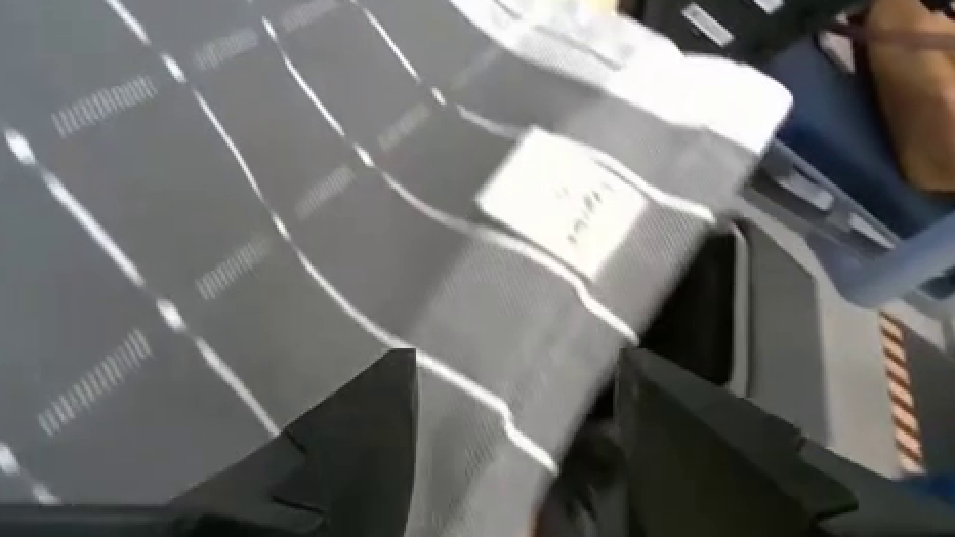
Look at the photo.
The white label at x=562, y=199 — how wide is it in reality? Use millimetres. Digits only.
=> 34
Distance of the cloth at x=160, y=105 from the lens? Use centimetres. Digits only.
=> 13.5
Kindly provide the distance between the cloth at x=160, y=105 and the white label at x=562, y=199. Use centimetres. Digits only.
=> 9.0
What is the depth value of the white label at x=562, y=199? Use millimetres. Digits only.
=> 155
